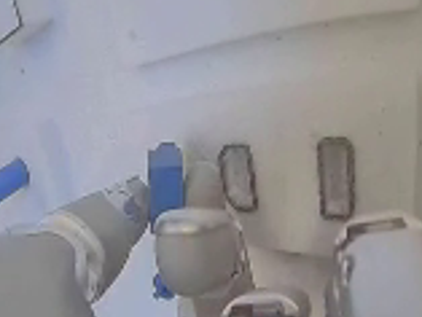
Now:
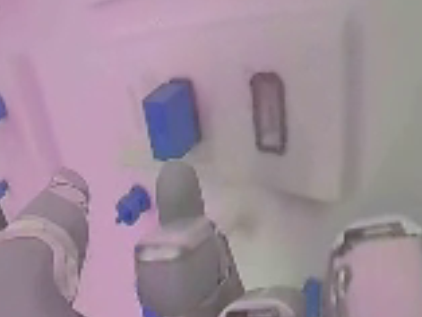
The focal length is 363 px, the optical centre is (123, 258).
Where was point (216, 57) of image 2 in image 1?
[278, 122]
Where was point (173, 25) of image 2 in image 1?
[229, 89]
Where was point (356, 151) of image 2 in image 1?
[421, 214]
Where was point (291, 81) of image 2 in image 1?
[362, 146]
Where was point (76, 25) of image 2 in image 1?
[115, 89]
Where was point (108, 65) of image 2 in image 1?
[152, 132]
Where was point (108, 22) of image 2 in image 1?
[153, 86]
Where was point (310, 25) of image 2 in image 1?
[382, 87]
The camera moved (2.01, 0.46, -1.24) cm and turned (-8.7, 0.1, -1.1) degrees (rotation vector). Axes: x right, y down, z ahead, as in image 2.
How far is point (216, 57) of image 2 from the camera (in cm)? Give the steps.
In image 1: (278, 122)
Lens distortion: too large to triangulate
Estimated depth ≈ 11.9 cm
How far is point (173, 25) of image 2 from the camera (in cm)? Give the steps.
In image 1: (229, 89)
Lens distortion: too large to triangulate
Estimated depth ≈ 12.7 cm
